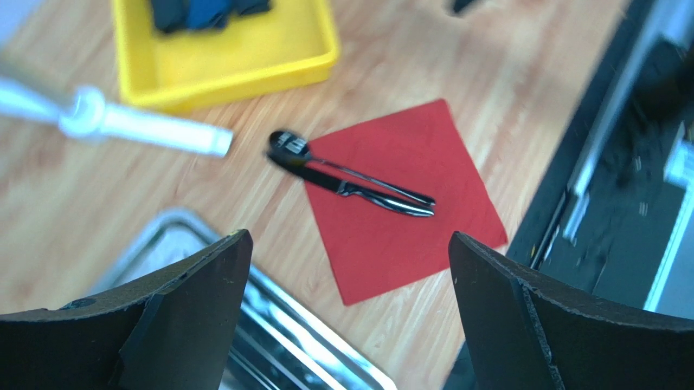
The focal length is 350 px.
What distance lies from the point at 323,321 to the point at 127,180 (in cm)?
29.4

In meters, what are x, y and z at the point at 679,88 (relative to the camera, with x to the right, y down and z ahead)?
(0.359, -0.121, 0.382)

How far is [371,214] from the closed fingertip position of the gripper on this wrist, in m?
0.266

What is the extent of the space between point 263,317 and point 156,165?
229mm

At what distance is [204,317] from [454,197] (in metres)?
0.357

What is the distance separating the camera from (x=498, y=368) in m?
0.100

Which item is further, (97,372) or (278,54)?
(278,54)

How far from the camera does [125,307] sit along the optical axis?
0.229 feet

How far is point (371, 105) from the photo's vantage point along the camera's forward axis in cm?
44.7

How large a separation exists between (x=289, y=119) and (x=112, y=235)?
25.3 centimetres

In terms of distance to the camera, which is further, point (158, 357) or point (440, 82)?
point (440, 82)

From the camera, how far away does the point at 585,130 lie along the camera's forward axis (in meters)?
0.436

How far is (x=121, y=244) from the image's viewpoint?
41.2 cm

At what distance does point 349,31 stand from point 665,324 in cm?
48.2

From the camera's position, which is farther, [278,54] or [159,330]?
[278,54]

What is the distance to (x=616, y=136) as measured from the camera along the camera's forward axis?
1.396 feet

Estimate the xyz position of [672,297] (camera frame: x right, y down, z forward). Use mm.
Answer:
(354, 109, 385)

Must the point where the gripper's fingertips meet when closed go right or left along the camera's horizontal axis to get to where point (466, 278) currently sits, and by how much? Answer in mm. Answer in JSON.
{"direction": "right", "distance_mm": 42}

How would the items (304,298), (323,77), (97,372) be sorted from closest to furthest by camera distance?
(97,372)
(304,298)
(323,77)

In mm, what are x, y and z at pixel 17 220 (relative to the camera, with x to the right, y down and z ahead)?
(-403, 26, 420)

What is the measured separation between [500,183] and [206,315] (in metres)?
0.392

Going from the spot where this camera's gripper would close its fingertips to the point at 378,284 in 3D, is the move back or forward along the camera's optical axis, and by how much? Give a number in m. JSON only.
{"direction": "forward", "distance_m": 0.247}

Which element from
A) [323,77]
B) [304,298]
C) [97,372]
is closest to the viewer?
[97,372]

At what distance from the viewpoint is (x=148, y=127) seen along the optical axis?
420 mm

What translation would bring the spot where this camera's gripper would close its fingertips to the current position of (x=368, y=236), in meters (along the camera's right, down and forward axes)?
(0.021, 0.025, 0.260)

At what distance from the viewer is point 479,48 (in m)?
0.463

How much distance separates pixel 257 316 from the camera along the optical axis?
1.284ft
